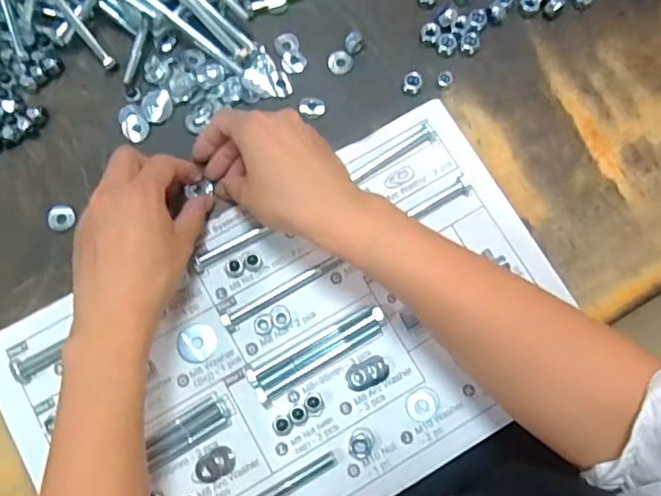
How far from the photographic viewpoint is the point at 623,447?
0.31 m

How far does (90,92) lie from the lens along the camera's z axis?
480 millimetres

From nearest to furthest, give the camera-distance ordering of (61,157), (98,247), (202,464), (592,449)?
(592,449), (98,247), (202,464), (61,157)

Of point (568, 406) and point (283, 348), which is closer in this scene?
point (568, 406)

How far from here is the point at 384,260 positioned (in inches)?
13.87

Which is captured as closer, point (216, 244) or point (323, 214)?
point (323, 214)

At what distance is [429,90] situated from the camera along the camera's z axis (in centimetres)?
47.5

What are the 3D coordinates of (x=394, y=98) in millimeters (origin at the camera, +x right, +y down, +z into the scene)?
(52, -121, 475)

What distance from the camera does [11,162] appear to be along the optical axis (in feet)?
1.53

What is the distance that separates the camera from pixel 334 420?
0.41 m

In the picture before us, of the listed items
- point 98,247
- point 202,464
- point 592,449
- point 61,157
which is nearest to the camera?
point 592,449

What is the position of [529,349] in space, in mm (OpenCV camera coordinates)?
(114, 58, 330)

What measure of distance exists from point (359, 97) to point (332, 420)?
254 mm

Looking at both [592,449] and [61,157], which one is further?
[61,157]

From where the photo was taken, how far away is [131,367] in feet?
1.17

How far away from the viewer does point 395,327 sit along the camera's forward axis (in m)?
0.43

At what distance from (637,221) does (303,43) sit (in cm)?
30.2

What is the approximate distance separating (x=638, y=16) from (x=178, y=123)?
0.39 meters

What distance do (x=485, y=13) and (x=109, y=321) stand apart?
0.37 metres

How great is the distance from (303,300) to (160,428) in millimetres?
135

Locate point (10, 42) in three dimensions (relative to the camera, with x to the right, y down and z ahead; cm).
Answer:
(-25.7, -16.5, 48.1)

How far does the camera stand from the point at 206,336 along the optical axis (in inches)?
16.92

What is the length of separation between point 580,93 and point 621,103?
0.03m
